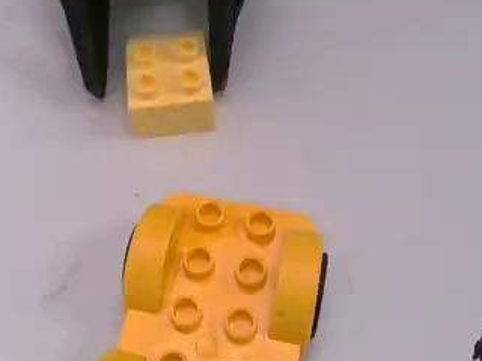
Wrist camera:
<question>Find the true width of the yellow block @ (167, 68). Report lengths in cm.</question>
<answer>3.1 cm.</answer>
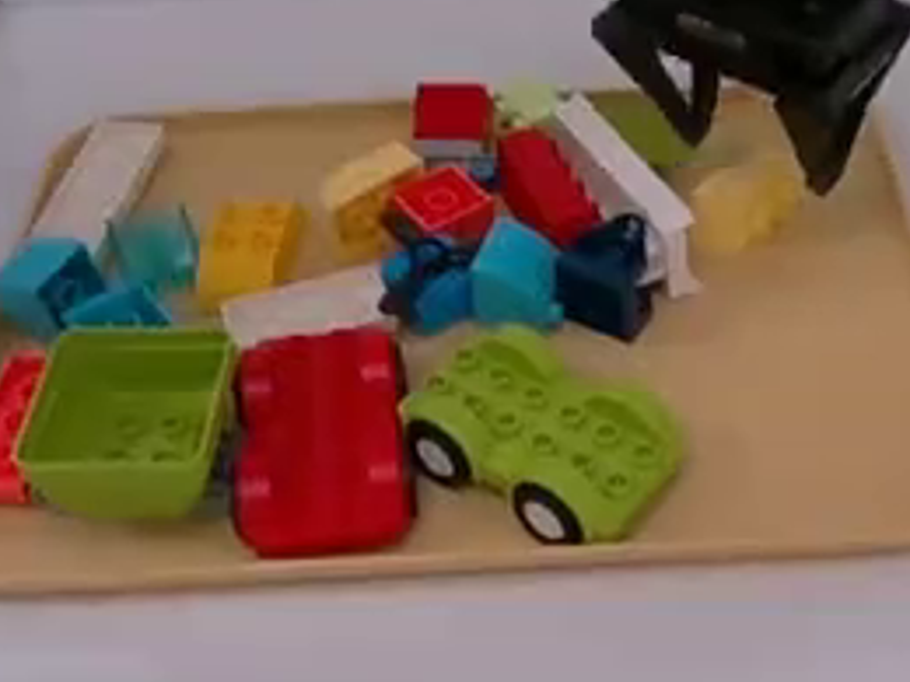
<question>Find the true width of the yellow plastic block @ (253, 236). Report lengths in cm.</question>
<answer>3.7 cm.</answer>
